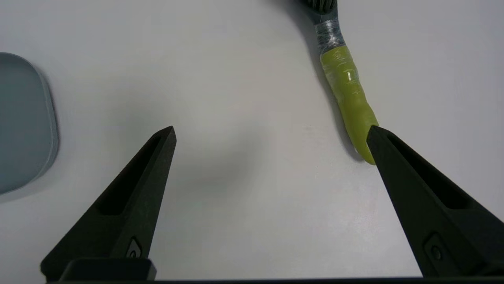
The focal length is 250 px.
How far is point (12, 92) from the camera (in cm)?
25.2
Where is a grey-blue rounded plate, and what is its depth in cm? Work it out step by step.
Location: (23, 122)
Edge pixels: (29, 62), (29, 182)
Apparent size = 182 − 62 = 120 px
Real size ≈ 11.6 cm
Depth = focal length × real size / apparent size = 250 × 11.6 / 120 = 24.2 cm
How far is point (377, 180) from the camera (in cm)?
24.5
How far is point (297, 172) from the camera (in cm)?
24.7
